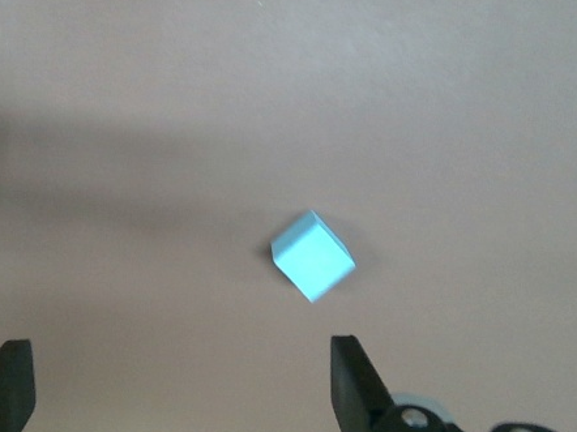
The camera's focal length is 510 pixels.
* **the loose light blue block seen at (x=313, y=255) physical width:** 7 cm
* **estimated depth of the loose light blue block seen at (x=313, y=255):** 51 cm
